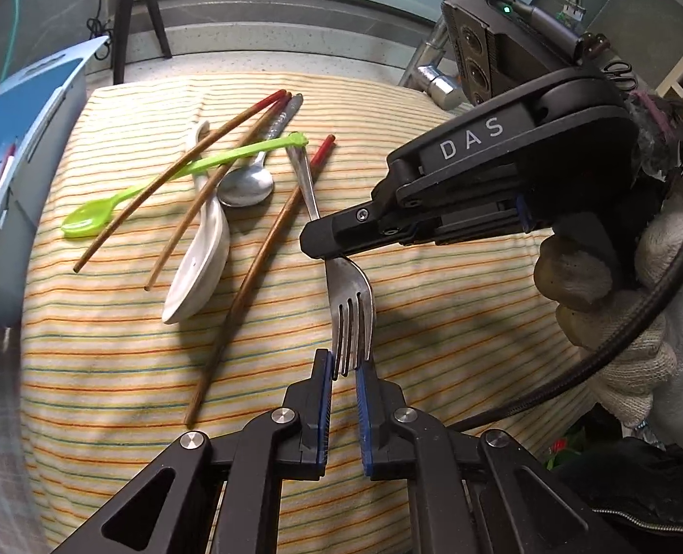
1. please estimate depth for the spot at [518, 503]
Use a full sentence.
Looking through the camera, the spot at [518, 503] is about 4.0 centimeters away.
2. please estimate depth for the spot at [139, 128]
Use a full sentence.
Looking through the camera, the spot at [139, 128] is about 17.8 centimeters away.
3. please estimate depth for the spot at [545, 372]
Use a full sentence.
Looking through the camera, the spot at [545, 372] is about 18.1 centimeters away.
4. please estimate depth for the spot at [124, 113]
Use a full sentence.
Looking through the camera, the spot at [124, 113] is about 18.1 centimeters away.
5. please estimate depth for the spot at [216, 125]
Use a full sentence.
Looking through the camera, the spot at [216, 125] is about 20.1 centimeters away.
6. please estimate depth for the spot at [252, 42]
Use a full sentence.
Looking through the camera, the spot at [252, 42] is about 32.8 centimeters away.
